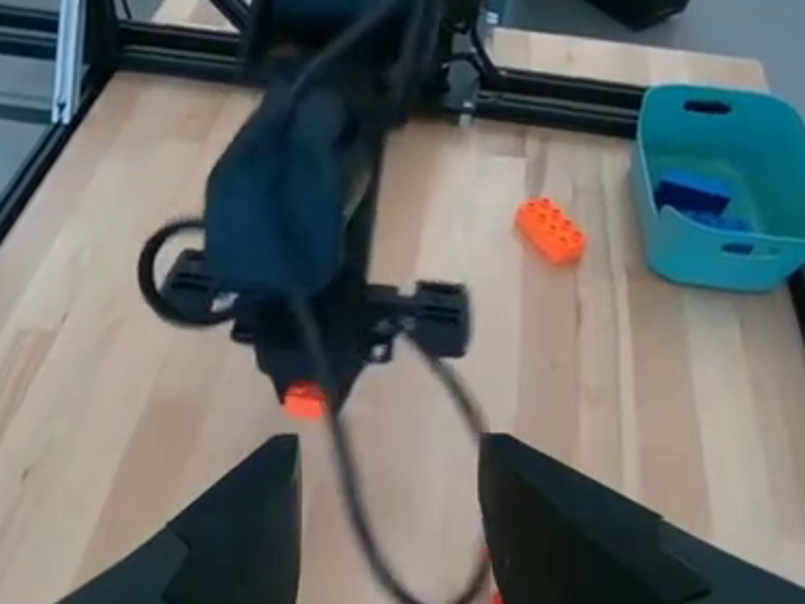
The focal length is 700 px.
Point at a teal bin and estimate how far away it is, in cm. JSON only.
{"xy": [724, 133], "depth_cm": 69.5}
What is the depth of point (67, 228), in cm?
65.5
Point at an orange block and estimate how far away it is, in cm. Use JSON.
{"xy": [547, 228], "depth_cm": 64.1}
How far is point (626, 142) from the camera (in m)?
0.746
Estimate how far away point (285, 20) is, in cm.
31.3
